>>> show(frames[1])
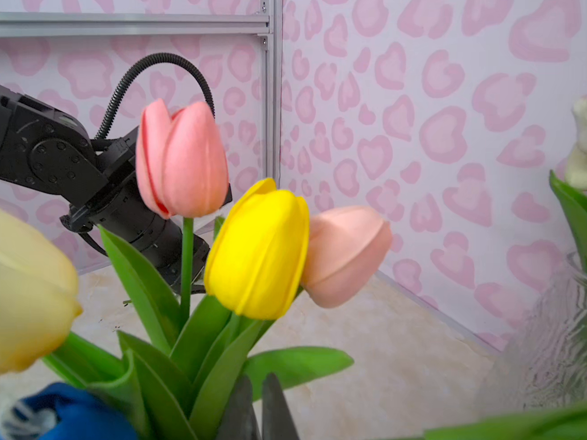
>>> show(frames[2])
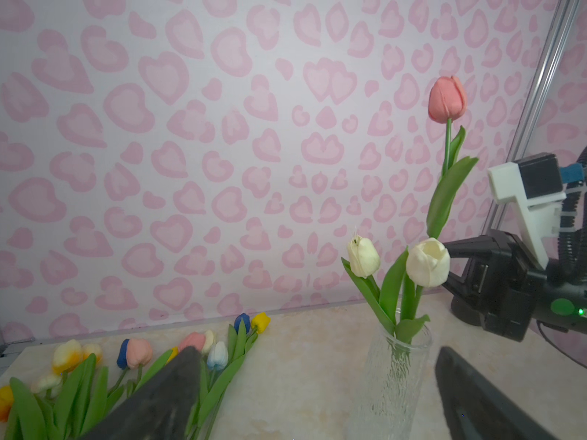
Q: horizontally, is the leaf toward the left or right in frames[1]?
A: Left.
